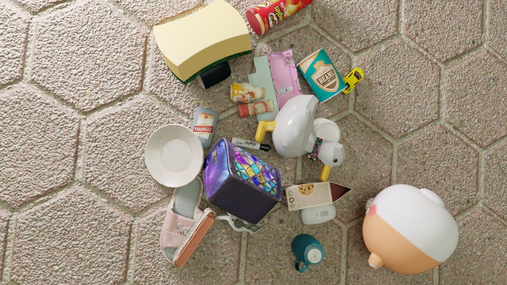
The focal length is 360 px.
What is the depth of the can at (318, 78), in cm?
114.9
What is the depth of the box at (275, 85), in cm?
115.7
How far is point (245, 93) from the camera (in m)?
1.09
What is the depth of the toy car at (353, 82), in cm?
120.5
